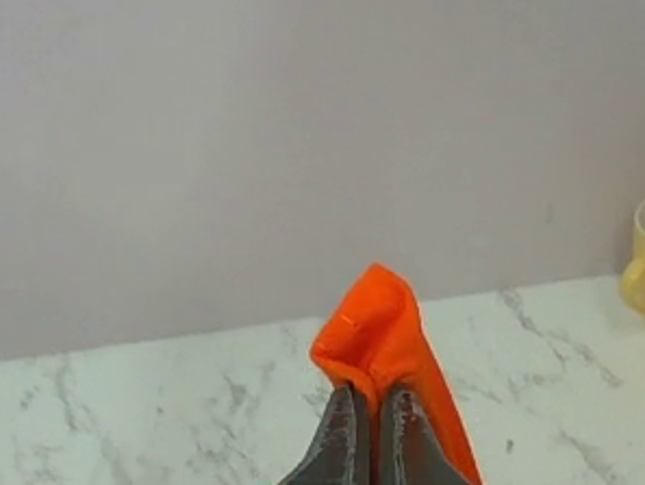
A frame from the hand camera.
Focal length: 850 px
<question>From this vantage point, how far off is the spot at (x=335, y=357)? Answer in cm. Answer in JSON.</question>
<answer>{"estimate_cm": 14.3}</answer>
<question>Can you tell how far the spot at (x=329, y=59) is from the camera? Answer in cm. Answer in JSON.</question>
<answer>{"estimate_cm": 63.3}</answer>
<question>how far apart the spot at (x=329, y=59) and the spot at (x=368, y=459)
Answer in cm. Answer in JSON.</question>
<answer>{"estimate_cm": 54.9}</answer>
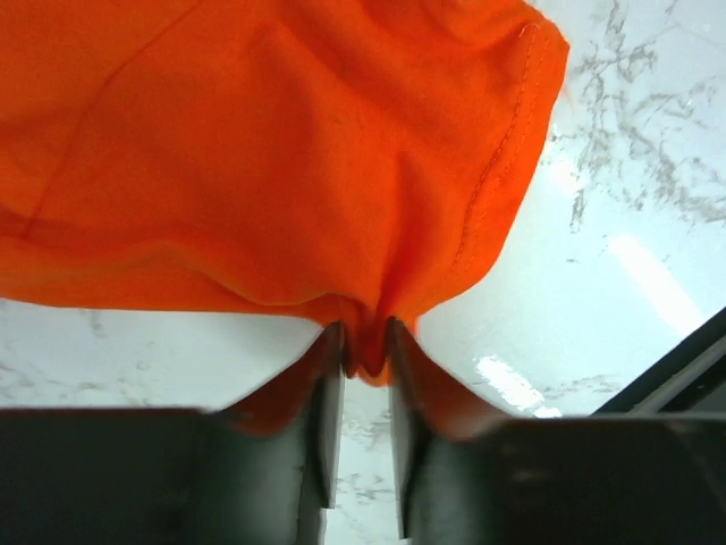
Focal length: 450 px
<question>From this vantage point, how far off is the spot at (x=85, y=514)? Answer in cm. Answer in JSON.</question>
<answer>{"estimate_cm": 2.9}</answer>
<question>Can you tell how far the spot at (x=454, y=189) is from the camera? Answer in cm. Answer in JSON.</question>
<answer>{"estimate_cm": 15.6}</answer>
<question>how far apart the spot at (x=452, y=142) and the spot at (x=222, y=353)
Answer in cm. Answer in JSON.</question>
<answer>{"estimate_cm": 12.7}</answer>
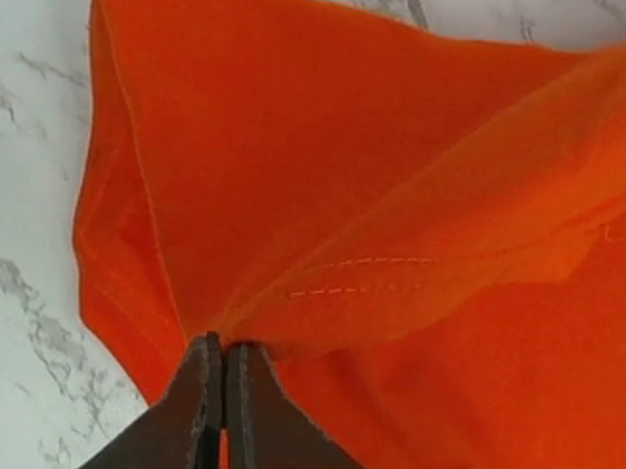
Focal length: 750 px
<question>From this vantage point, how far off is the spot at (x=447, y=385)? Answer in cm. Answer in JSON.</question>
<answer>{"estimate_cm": 30.7}</answer>
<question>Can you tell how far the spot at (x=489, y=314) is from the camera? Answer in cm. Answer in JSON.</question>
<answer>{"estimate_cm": 30.9}</answer>
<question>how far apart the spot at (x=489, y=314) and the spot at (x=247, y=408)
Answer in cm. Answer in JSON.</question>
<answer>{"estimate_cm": 22.1}</answer>
